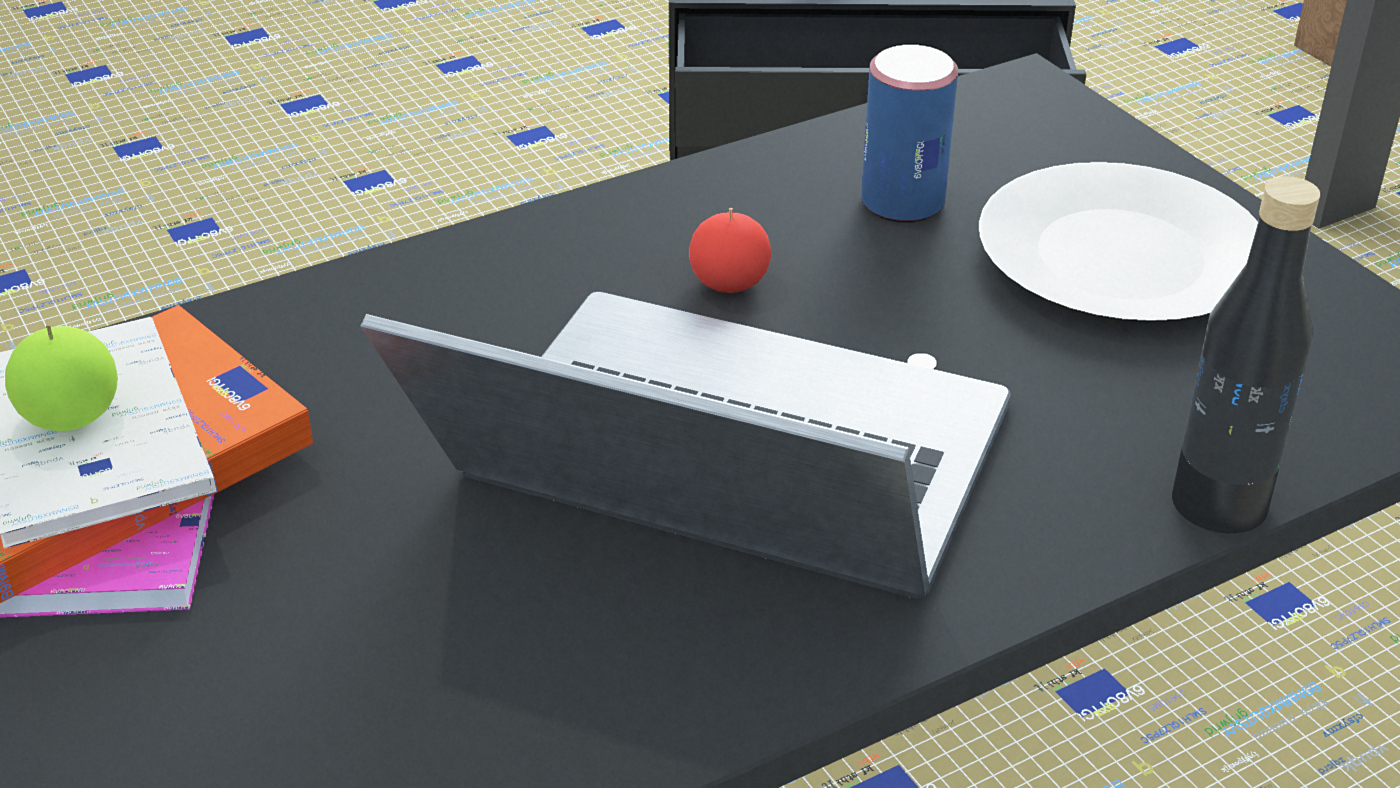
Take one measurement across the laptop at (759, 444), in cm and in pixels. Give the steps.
Physical span ≈ 38.0 cm
Edge pixels: (380, 355), (970, 494)
Span in pixels = √((970 − 380)² + (494 − 355)²) = 606 px
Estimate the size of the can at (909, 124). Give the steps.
Physical span ≈ 13.3 cm
Edge pixels: (903, 222), (915, 46)
Span in pixels = √((915 − 903)² + (222 − 46)²) = 176 px
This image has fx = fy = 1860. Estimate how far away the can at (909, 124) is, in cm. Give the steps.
Depth = focal length × physical span / span in pixels = 1860 × 13.3 / 176 = 140.6 cm
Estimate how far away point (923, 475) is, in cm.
118.4
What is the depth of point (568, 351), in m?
1.29
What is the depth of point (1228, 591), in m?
2.47
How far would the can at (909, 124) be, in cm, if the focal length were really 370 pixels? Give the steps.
Depth = focal length × physical span / span in pixels = 370 × 13.3 / 176 = 28.0 cm
